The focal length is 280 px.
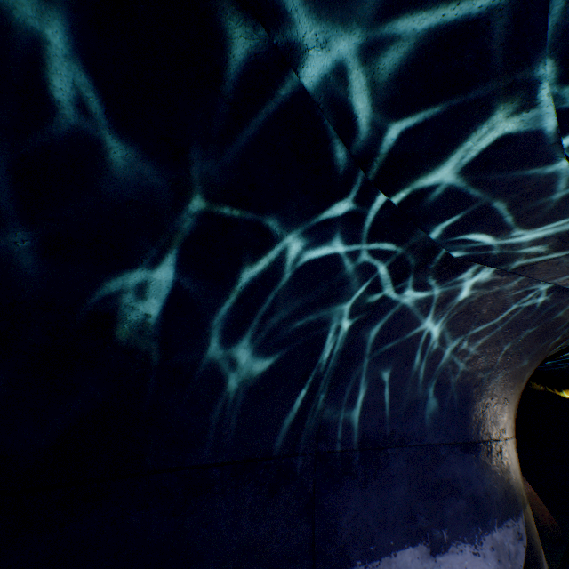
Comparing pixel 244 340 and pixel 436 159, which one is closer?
pixel 436 159

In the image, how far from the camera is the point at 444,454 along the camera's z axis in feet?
11.7

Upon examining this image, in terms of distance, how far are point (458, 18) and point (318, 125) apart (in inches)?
24.7

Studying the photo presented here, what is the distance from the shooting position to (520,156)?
1498 mm

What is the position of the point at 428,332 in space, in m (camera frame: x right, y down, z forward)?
(1.65, 0.56, 3.27)

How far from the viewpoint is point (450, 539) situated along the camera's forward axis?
3238mm

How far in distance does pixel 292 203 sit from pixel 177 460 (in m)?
1.93

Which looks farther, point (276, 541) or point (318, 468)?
point (318, 468)

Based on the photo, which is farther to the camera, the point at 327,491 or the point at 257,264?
the point at 327,491

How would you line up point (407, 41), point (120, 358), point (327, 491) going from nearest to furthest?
1. point (407, 41)
2. point (120, 358)
3. point (327, 491)

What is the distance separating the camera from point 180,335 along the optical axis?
187 centimetres

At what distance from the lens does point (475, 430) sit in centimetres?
382

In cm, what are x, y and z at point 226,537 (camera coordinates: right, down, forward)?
(-43, 189, 212)

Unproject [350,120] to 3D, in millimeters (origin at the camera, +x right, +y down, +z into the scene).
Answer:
(302, -748, 1298)

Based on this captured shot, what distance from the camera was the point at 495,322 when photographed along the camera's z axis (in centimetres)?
350

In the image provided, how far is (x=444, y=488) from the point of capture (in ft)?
11.3

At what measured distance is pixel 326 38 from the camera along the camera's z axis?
1.02 meters

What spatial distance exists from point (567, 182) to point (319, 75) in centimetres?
163

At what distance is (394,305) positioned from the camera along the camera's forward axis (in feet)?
9.45

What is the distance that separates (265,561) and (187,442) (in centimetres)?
123

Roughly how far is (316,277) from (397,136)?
1.15 metres

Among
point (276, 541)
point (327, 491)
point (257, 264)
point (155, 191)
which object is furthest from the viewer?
point (327, 491)

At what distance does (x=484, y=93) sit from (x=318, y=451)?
3051 mm
